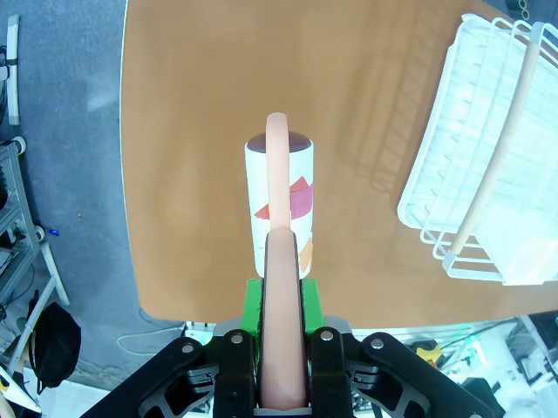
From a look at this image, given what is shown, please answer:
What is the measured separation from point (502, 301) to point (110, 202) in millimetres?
1472

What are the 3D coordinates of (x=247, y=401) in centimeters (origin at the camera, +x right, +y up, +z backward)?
(-0.9, -5.3, -7.8)

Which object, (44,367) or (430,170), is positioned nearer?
(430,170)

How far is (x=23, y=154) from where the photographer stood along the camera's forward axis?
1.11 m

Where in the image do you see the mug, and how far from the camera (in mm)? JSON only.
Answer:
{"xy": [301, 196], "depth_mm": 190}

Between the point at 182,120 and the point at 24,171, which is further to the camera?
the point at 24,171

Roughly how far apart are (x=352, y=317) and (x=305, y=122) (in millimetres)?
372

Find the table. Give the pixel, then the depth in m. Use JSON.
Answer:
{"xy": [193, 131], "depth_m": 0.358}

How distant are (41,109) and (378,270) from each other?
139.4cm

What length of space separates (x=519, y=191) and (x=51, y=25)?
1.55m

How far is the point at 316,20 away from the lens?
30.0cm

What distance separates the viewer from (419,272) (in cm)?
50.9

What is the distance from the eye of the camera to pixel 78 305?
159.9cm

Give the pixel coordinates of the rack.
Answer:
[488, 148]

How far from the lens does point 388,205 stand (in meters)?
0.43

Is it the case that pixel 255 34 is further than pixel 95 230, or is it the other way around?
pixel 95 230

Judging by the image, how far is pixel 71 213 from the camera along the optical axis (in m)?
1.28

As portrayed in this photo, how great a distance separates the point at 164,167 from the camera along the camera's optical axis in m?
0.38

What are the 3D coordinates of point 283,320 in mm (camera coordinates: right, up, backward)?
(2, -41, -116)

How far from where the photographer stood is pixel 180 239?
437mm
